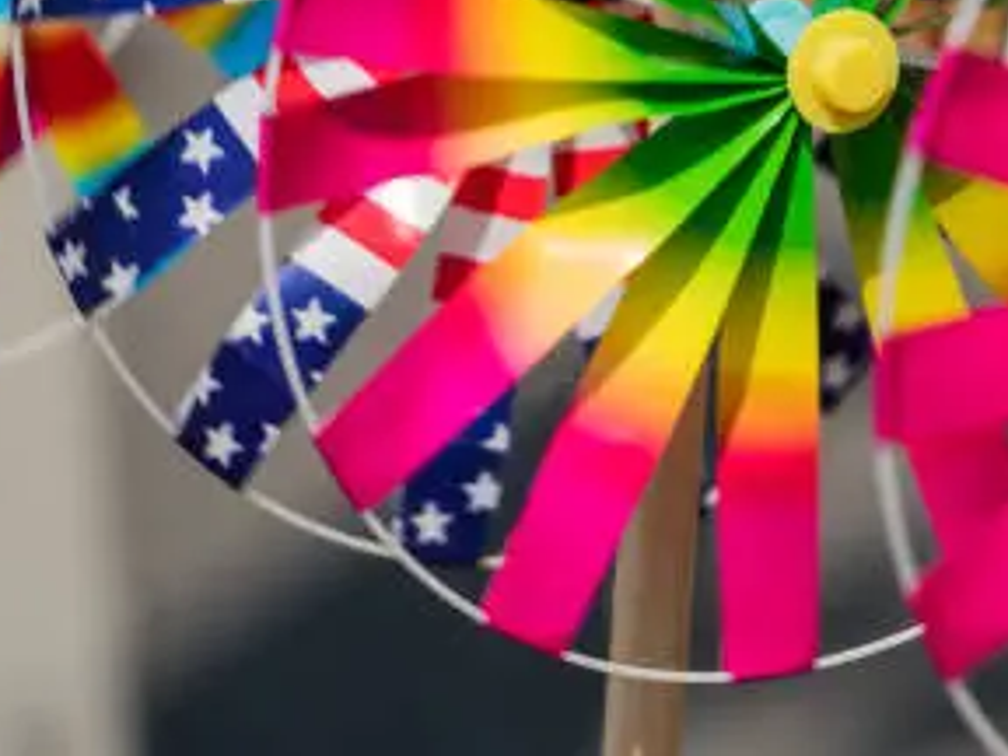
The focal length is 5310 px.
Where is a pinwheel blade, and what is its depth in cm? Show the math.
Position in the image: (638, 379)
Endpoints: (526, 638), (757, 113)
Span in pixels = sqrt((757 - 526)**2 + (638 - 113)**2) = 574 px
True span ~ 10.1 cm
Distance = focal length * true span / span in pixels = 5310 * 10.1 / 574 = 93.4 cm
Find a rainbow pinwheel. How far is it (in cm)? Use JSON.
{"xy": [680, 82], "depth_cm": 93.3}
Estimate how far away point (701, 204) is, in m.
0.940
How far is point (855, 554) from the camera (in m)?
1.259
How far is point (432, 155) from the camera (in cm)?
92.1
